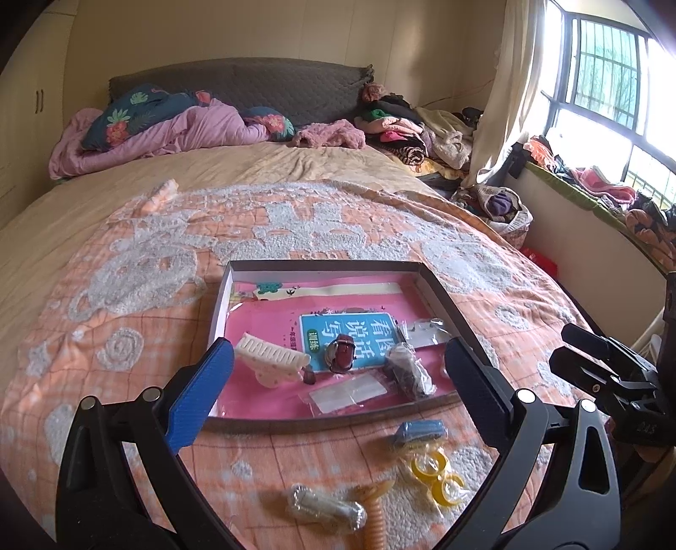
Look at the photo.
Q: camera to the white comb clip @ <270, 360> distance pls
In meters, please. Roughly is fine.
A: It's roughly 0.23m from the lens.
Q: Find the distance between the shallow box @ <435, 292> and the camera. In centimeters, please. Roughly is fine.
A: I'd say 37cm.
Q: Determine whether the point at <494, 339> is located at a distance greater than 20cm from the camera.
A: yes
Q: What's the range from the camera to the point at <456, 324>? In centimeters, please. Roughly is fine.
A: It's 32cm away.
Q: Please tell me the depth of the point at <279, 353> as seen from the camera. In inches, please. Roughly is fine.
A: It's about 9in away.
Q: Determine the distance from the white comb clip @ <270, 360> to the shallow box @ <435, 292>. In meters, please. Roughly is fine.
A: approx 0.26m
